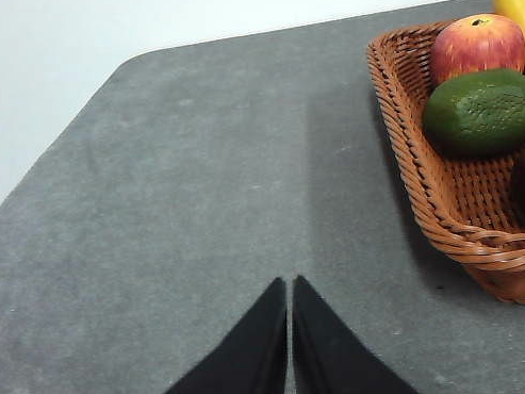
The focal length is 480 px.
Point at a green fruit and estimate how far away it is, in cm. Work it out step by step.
Pixel: (485, 113)
Edge pixels: (481, 71), (493, 155)
Span in the image = sqrt((493 - 481)^2 + (155 - 71)^2) = 85 px
Real span: about 5.6 cm
Distance from the camera = focal length * real span / span in the image = 480 * 5.6 / 85 = 31.6 cm
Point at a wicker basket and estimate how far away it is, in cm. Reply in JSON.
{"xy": [506, 260], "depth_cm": 19.5}
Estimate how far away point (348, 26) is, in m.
0.674
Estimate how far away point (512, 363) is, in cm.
21.9
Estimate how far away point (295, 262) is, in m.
0.297
